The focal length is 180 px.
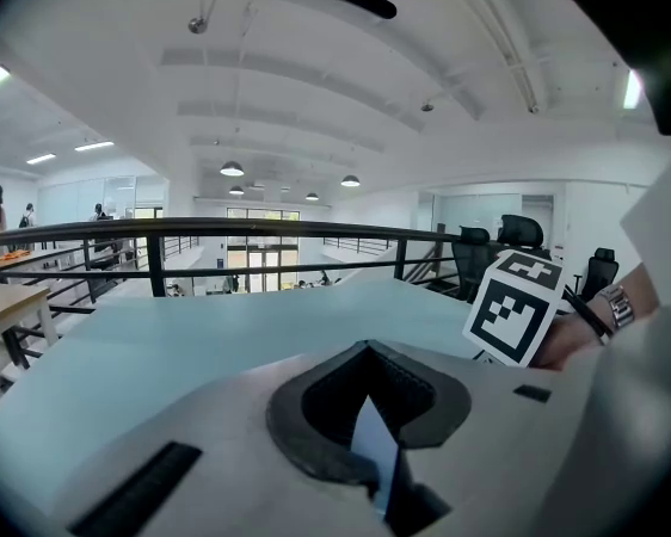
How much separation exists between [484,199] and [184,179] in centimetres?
873.0

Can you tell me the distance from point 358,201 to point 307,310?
19.636 feet

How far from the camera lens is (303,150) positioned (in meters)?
4.826

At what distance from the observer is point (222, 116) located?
2769mm

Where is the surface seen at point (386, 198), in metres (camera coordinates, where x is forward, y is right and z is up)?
(5.083, 1.558, 2.097)

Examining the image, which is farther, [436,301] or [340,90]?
[340,90]

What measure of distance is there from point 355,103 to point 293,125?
159.9 cm

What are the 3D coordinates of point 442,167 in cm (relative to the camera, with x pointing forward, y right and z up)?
(344.2, 251.3, 227.5)

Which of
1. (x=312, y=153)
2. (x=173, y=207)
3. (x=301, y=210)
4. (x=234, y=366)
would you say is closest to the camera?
(x=234, y=366)

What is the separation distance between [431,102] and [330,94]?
2098mm

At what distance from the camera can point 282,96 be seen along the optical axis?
8.551 ft

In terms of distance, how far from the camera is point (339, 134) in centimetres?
409.1

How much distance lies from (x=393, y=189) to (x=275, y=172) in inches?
165.14

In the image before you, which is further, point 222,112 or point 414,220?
point 414,220

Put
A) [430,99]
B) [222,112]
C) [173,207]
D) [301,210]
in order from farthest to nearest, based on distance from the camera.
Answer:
[301,210]
[173,207]
[222,112]
[430,99]

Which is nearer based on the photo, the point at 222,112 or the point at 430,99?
the point at 430,99

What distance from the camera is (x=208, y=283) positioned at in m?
5.619

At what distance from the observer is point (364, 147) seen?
459.1cm

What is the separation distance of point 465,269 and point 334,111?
4.178 m

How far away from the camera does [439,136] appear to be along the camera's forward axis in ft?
10.792

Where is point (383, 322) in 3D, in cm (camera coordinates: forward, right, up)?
(48.1, 13.3, -15.0)

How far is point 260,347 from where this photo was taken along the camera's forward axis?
0.332 metres

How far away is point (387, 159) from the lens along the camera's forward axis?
4.727 m
